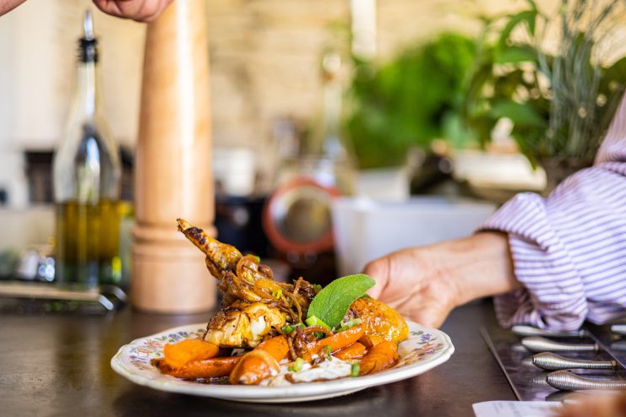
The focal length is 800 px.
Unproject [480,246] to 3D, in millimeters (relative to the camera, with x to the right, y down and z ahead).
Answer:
(216, 48, 1031)

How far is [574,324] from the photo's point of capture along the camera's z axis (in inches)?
38.6

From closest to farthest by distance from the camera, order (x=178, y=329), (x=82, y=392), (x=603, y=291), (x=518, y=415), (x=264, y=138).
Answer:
(x=518, y=415) → (x=82, y=392) → (x=178, y=329) → (x=603, y=291) → (x=264, y=138)

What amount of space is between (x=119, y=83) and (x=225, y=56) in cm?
77

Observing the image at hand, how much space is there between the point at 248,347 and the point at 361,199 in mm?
1004

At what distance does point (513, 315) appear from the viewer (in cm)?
104

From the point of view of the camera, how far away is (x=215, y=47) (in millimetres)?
5784

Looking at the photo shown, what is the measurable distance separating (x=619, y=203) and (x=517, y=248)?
5.5 inches

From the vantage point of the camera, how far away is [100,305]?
1.10m

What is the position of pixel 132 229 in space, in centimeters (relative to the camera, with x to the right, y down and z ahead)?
(-26, 3, 117)

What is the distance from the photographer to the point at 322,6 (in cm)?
569

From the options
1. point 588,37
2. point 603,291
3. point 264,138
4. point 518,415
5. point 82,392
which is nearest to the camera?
point 518,415

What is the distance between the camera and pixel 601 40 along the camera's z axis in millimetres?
1294

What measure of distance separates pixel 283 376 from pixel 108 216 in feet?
2.16

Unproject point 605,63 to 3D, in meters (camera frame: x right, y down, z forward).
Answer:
(0.50, -0.25, 1.37)

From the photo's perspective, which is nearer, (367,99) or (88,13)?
(88,13)

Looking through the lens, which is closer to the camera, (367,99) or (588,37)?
(588,37)

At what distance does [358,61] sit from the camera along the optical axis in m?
3.26

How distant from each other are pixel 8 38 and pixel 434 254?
400 cm

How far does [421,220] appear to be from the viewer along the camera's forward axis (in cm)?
134

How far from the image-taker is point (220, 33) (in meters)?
5.75

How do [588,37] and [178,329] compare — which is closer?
[178,329]

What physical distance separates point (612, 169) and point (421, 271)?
0.29m
